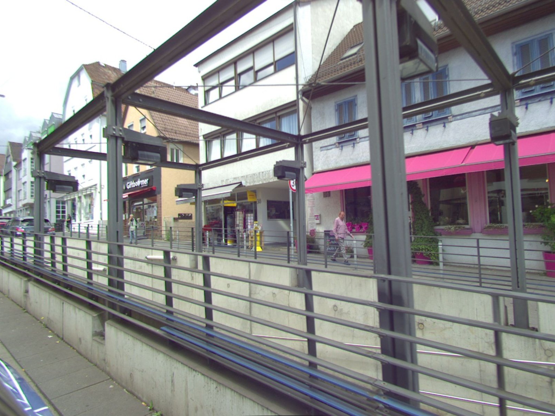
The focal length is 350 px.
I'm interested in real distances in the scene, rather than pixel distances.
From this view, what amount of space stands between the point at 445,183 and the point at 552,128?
26.7 ft

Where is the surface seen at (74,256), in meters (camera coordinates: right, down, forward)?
(-7.47, 1.74, 13.01)

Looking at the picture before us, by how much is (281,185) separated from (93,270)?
8390 millimetres

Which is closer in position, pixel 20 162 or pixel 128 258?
pixel 128 258

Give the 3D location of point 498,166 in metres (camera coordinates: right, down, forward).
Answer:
(5.53, -1.01, 8.50)

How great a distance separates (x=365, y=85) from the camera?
1443 mm

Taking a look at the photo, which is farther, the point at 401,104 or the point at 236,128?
the point at 236,128

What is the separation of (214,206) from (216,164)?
1246 cm

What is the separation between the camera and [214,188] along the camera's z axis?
57.5 feet

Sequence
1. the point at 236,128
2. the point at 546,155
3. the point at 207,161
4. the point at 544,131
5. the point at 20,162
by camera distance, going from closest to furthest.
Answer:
the point at 236,128
the point at 207,161
the point at 546,155
the point at 544,131
the point at 20,162

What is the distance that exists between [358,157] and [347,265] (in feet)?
14.0

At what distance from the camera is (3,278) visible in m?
6.46

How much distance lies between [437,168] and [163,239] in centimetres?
1820

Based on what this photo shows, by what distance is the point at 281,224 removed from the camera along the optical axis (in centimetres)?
1742

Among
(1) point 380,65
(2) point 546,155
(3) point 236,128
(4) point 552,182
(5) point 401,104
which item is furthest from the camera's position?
(4) point 552,182

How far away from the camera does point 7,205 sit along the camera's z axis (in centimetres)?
5595

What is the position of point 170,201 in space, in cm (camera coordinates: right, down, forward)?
(-718, -45, 2360)

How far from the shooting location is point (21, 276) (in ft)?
18.9

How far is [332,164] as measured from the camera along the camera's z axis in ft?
45.1

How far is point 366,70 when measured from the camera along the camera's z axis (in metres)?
1.42

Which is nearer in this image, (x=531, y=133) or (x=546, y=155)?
(x=546, y=155)

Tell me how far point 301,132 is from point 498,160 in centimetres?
593

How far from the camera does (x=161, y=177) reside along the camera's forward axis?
76.1 feet
